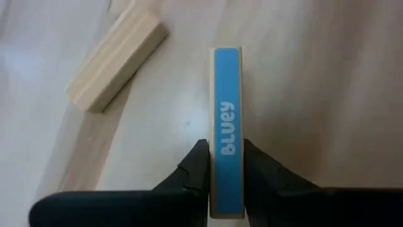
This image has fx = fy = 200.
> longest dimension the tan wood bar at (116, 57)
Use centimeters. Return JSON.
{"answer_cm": 7.5}
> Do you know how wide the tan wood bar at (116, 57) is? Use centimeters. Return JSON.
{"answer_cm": 2.8}
